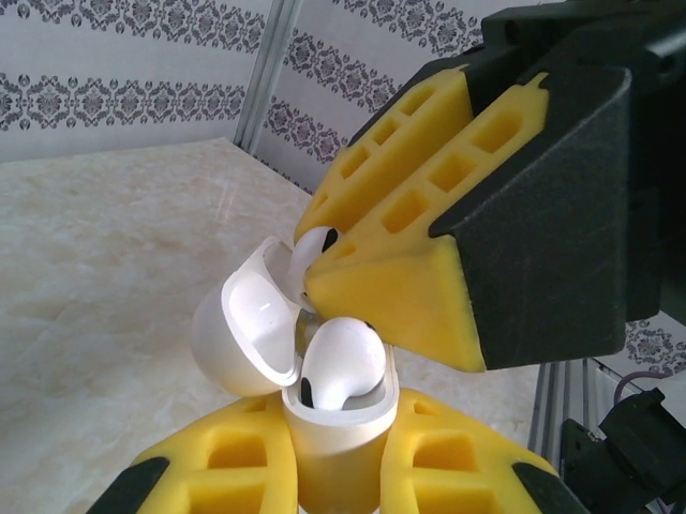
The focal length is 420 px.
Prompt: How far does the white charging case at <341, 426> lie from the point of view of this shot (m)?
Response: approximately 0.068 m

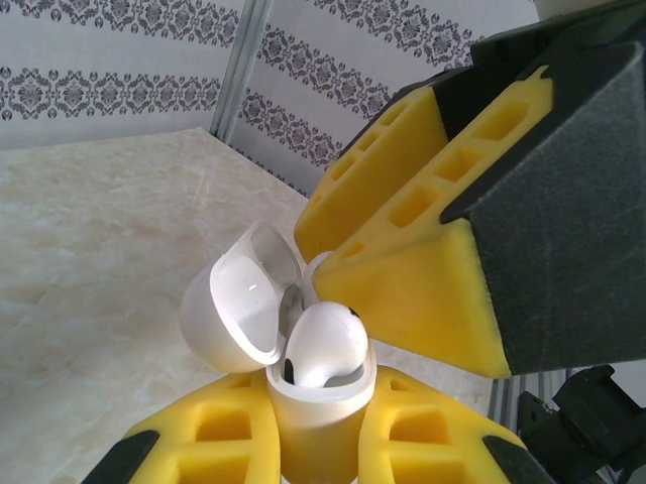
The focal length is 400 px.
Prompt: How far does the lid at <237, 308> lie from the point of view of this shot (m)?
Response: approximately 0.075 m

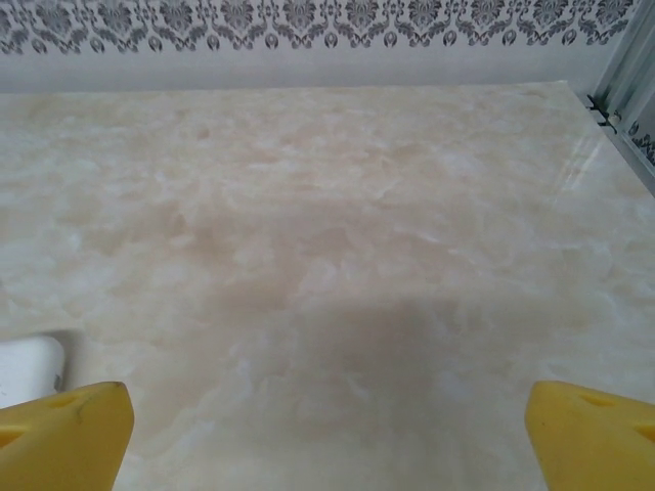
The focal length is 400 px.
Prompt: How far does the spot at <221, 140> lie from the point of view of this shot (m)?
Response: approximately 0.366 m

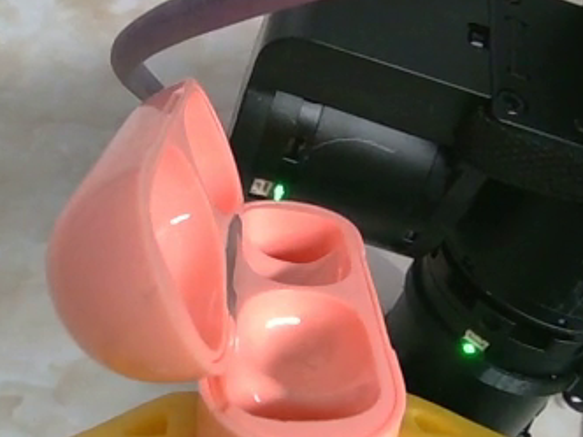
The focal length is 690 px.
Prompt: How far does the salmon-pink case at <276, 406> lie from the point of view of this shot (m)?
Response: approximately 0.072 m

